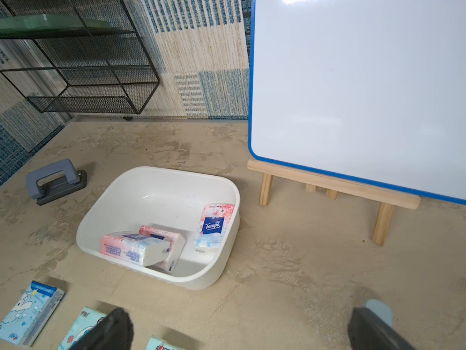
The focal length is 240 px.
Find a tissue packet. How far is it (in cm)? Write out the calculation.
Pixel: (217, 213)
Edge pixels: (207, 250), (220, 203)
Apparent span = √((220 − 207)² + (250 − 203)²) = 49 px
True span ≈ 7.7 cm
Distance from the camera = focal length × true span / apparent span = 240 × 7.7 / 49 = 37.7 cm
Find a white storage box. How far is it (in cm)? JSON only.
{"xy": [156, 197], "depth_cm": 46.8}
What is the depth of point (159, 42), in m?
0.544
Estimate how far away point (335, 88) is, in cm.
28.0
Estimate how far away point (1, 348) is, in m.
0.341
